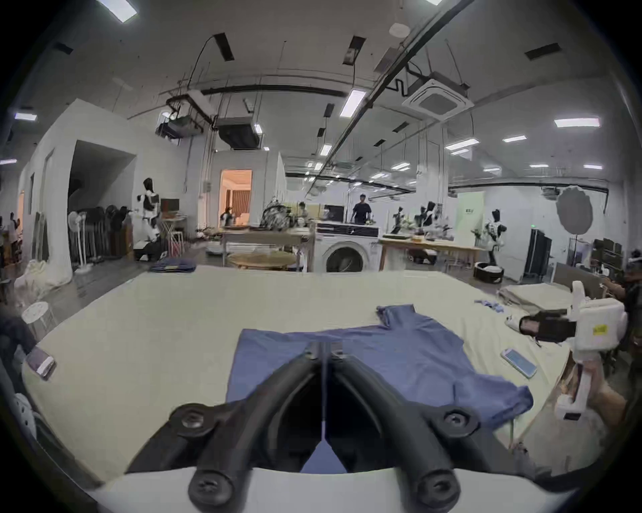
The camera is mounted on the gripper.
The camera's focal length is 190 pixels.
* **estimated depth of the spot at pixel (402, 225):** 6.5 m
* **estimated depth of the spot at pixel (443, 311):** 0.7 m
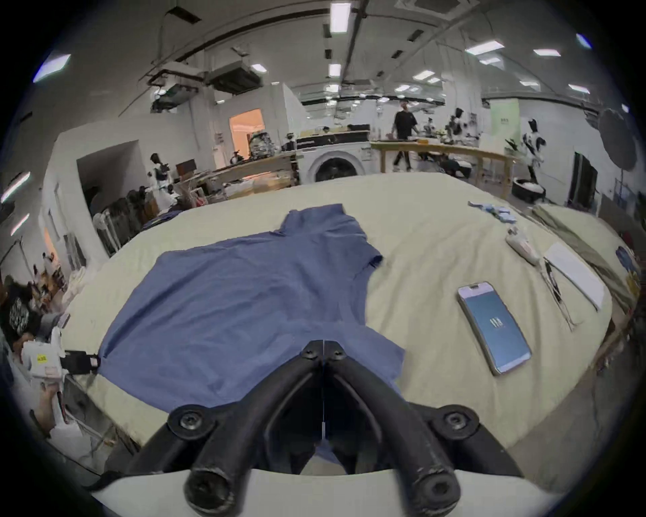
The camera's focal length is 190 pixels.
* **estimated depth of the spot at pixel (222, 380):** 0.2 m
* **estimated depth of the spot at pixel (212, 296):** 0.3 m
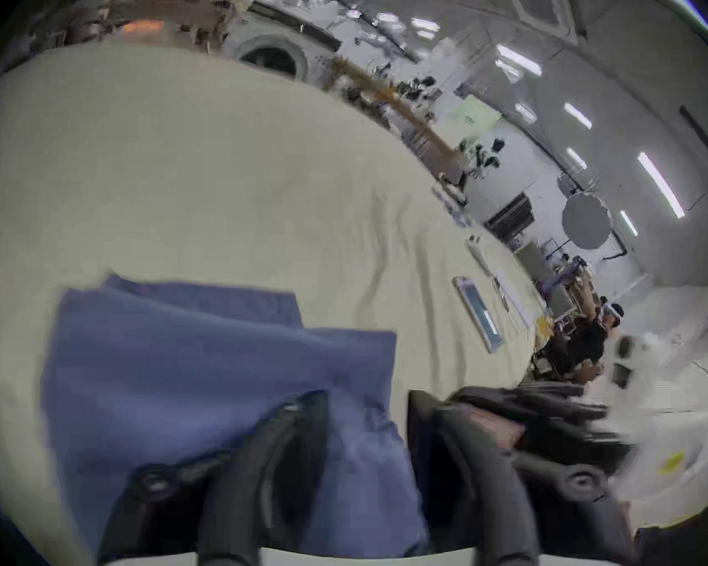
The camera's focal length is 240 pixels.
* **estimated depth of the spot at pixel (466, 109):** 4.0 m
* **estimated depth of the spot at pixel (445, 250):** 0.5 m
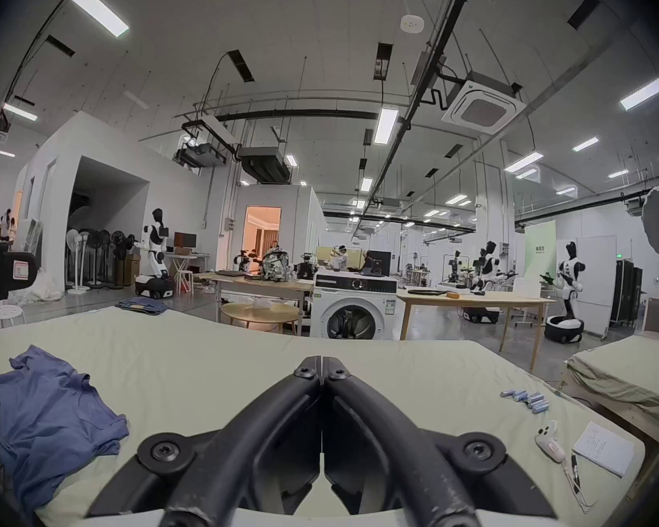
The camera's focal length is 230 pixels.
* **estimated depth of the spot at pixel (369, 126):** 6.3 m
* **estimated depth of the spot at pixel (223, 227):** 6.0 m
